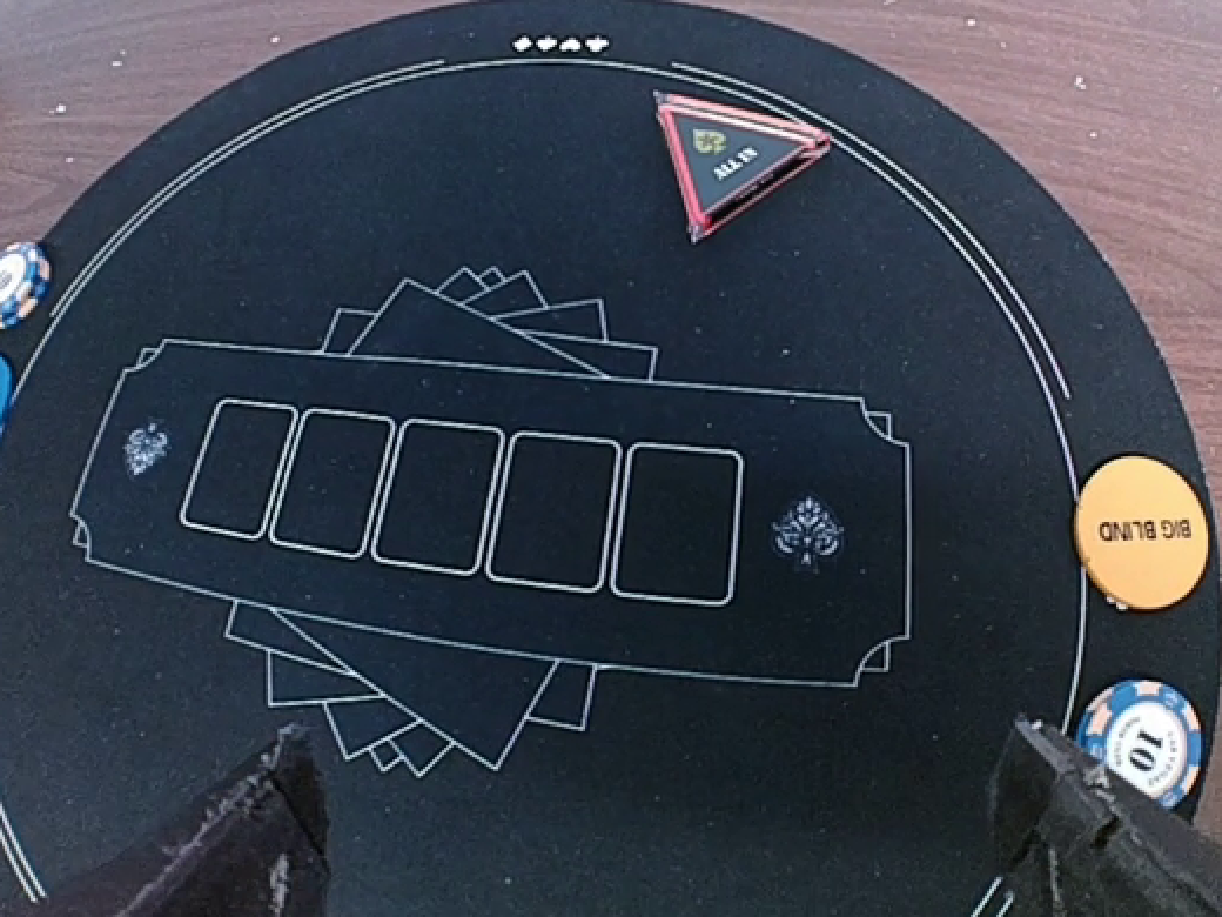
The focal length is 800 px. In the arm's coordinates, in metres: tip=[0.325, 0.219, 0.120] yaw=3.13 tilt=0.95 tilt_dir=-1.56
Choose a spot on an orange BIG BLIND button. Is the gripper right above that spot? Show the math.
Orange BIG BLIND button: at (1140, 518)
Spot straight below the gripper: (684, 794)
Offset right in the image ≈ 0.141 m
Offset up in the image ≈ 0.066 m
Image right, in the arm's axes = (cos(yaw), sin(yaw)) = (cos(3.13), sin(3.13)) = (-1.000, 0.012)
Image up, in the arm's axes = (-sin(yaw), cos(yaw)) = (-0.012, -1.000)
Move = offset right × image right + offset up × image up = 0.141 × (-1.000, 0.012) + 0.066 × (-0.012, -1.000) = (-0.142, -0.064) m
Goal = tip + move = (0.325, 0.219) + (-0.142, -0.064) = (0.183, 0.155) m
Length of the move = √((-0.142)² + (-0.064)²) = 0.156 m
Lined up (within 0.02 m)? 0.156 ≥ 0.02, so no
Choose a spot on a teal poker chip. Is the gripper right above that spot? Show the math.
Teal poker chip: at (1140, 725)
Spot straight below the gripper: (684, 794)
Offset right in the image ≈ 0.127 m
Offset up in the image ≈ 0.004 m
Image right, in the arm's axes = (cos(yaw), sin(yaw)) = (cos(3.13), sin(3.13)) = (-1.000, 0.012)
Image up, in the arm's axes = (-sin(yaw), cos(yaw)) = (-0.012, -1.000)
Move = offset right × image right + offset up × image up = 0.127 × (-1.000, 0.012) + 0.004 × (-0.012, -1.000) = (-0.127, -0.002) m
Goal = tip + move = (0.325, 0.219) + (-0.127, -0.002) = (0.198, 0.217) m
Length of the move = √((-0.127)² + (-0.002)²) = 0.127 m
Lined up (within 0.02 m)? 0.127 ≥ 0.02, so no
